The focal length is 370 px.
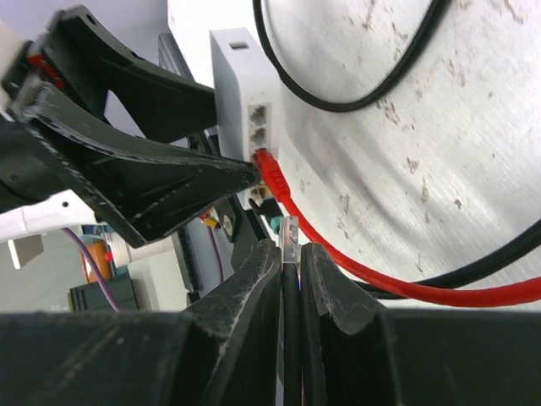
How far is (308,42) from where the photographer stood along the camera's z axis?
0.254m

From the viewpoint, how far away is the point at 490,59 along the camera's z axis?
5.50 inches

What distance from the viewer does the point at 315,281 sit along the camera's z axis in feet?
0.317

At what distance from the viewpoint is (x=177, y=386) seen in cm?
3.4

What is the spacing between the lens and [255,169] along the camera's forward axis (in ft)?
0.731

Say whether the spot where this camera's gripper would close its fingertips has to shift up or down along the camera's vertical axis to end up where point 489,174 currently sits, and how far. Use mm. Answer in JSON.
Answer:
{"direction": "up", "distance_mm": 30}

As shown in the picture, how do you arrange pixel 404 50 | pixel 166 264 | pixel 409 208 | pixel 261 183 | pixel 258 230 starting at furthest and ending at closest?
pixel 166 264, pixel 258 230, pixel 261 183, pixel 409 208, pixel 404 50

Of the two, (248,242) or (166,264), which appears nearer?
(248,242)

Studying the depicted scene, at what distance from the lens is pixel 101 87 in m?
0.247

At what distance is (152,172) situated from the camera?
0.202 metres

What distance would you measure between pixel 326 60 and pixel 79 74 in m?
0.152

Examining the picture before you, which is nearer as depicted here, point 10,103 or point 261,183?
point 10,103

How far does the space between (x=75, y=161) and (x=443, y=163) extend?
175mm

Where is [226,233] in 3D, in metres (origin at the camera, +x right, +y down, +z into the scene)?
(-0.060, 0.044, 0.529)

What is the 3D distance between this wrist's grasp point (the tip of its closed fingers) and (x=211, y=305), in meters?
0.072

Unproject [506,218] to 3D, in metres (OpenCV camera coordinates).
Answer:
(0.101, 0.007, 0.148)

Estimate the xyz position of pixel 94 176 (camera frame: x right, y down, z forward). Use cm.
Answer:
(-8.6, -1.3, 18.7)

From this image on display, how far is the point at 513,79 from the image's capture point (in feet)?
0.437

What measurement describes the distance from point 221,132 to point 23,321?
246 millimetres

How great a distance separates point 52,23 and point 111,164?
10.3 cm

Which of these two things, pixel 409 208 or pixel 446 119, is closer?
pixel 446 119

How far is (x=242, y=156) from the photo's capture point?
0.225m

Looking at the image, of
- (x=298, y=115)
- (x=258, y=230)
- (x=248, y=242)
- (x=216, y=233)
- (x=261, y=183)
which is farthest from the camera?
(x=216, y=233)

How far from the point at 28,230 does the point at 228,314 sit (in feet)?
1.502

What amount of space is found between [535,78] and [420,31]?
57 millimetres

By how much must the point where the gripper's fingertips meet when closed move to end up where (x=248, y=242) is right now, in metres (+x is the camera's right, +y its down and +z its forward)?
(-0.034, 0.031, 0.316)

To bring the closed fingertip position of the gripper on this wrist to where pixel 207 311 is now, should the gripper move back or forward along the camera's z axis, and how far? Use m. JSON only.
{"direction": "back", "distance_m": 0.072}
